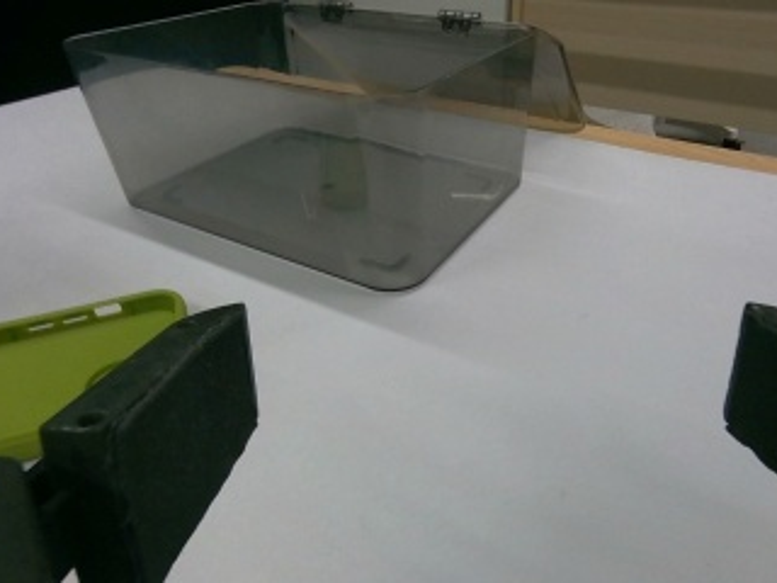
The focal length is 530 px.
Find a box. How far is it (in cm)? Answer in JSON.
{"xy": [314, 127], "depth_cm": 22.8}
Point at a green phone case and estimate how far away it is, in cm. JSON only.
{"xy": [13, 368], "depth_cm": 21.9}
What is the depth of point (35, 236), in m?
0.311
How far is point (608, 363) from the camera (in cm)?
22.5
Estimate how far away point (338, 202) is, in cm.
24.5
